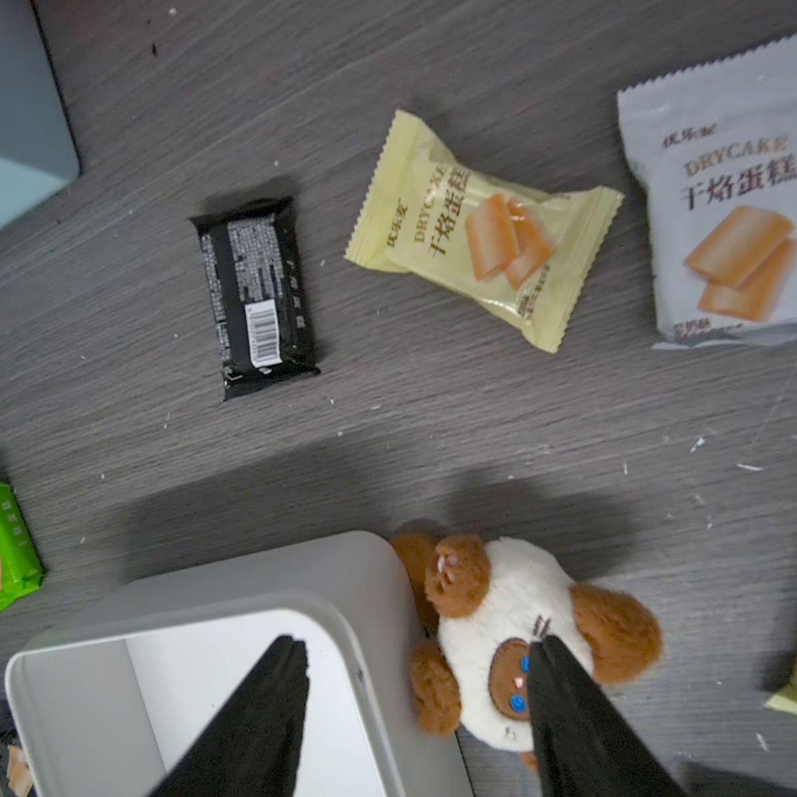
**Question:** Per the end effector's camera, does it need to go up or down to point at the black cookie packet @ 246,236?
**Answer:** up

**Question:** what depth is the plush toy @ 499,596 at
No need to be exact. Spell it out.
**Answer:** six inches

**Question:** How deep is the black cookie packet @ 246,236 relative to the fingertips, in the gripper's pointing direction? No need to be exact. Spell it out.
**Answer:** six inches

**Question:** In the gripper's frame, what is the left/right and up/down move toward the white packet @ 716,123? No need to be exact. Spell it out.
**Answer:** right: four inches, up: four inches

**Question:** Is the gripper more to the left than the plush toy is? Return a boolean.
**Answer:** true

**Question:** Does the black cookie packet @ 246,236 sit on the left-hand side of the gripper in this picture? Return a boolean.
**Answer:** true

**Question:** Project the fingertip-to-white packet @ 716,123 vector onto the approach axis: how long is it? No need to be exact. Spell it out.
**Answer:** four inches

